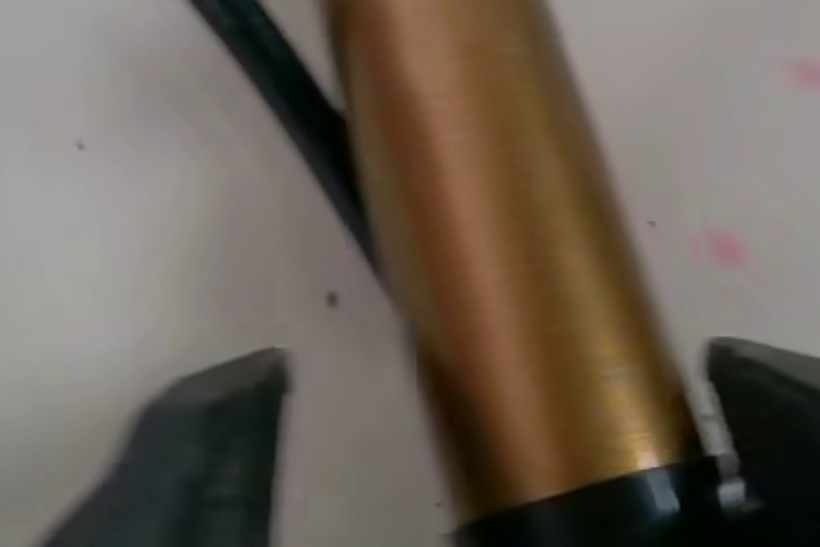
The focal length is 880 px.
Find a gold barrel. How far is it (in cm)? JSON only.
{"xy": [552, 384], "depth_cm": 8.5}
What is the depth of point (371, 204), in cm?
10.0
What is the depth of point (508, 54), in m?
0.10
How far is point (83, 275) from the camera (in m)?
0.12
